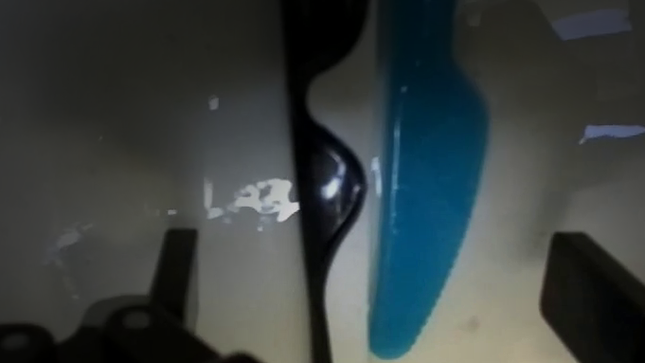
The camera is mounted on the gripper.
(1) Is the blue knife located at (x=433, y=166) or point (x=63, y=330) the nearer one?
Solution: Checking the blue knife located at (x=433, y=166) against point (x=63, y=330), the one with less depth is the blue knife located at (x=433, y=166).
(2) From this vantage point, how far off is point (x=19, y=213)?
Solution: The range from the camera to point (x=19, y=213) is 156 millimeters.
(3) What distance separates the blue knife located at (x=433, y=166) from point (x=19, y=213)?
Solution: A string stretched from the blue knife located at (x=433, y=166) to point (x=19, y=213) would measure 95 millimeters.
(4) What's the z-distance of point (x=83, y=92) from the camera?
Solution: The photo places point (x=83, y=92) at a depth of 147 millimeters.
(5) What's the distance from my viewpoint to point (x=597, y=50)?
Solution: The camera depth at point (x=597, y=50) is 156 millimeters.
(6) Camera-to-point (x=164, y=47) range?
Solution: The camera sees point (x=164, y=47) at a depth of 144 millimeters.
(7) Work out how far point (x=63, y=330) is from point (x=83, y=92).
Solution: distance from point (x=63, y=330) to point (x=83, y=92) is roughly 67 millimeters
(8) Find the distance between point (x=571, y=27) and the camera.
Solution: The camera depth at point (x=571, y=27) is 153 millimeters.
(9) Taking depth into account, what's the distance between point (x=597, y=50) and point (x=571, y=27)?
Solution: Measured in 3D, the distance from point (x=597, y=50) to point (x=571, y=27) is 8 millimeters.
